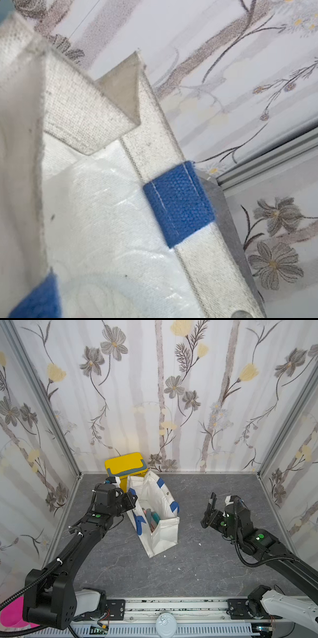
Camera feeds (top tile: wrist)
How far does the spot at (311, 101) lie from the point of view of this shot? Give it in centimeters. I'd estimate 79.8 cm.
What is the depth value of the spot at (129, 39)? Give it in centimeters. It's about 53.7 cm away.
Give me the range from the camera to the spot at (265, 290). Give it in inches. Roughly 33.5 in.
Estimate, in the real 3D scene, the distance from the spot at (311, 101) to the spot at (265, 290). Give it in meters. Around 0.401 m.
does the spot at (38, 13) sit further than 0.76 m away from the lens No
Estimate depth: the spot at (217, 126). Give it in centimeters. Its depth is about 79.7 cm.
